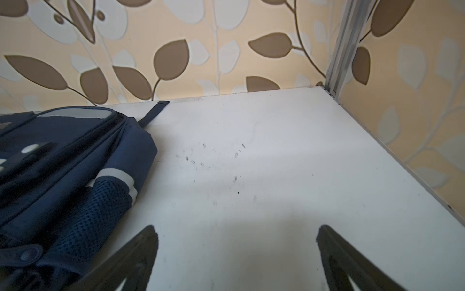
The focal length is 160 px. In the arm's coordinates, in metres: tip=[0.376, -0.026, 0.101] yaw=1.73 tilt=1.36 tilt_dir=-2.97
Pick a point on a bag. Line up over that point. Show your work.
Bag: at (78, 155)
Spot straight below the gripper: (240, 280)
Offset right in the picture ~ -0.189 m
Offset up in the picture ~ 0.100 m
Picture right, in the arm's axes = (cos(yaw), sin(yaw)) = (cos(1.73), sin(1.73)) = (-0.159, 0.987)
Picture up, in the arm's axes = (-sin(yaw), cos(yaw)) = (-0.987, -0.159)
Move = offset right * picture right + offset up * picture up = -0.189 * (-0.159, 0.987) + 0.100 * (-0.987, -0.159) = (-0.069, -0.202) m
Goal = tip + move = (0.376, -0.026) + (-0.069, -0.202) = (0.307, -0.228) m
Distance to move = sqrt((-0.069)**2 + (-0.202)**2) = 0.213 m
Lined up to begin with (within 0.02 m)? 0.213 >= 0.02, so no
